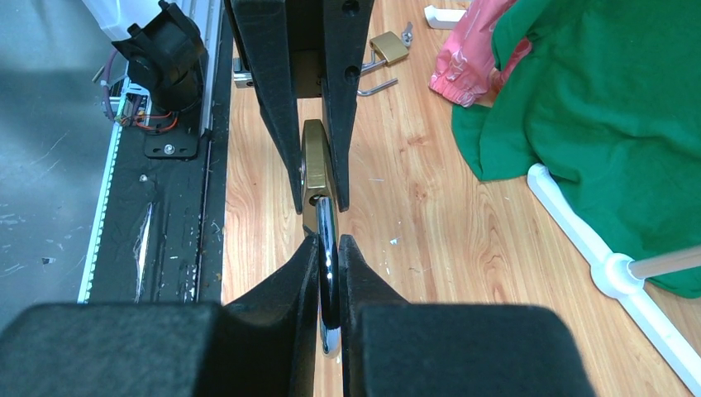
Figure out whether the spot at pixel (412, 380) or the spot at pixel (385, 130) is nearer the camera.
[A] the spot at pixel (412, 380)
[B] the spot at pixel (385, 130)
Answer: A
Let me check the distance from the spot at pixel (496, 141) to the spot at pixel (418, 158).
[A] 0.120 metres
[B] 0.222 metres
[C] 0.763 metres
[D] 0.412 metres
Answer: A
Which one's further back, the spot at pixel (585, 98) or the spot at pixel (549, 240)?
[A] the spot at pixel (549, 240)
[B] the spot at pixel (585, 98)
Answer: A
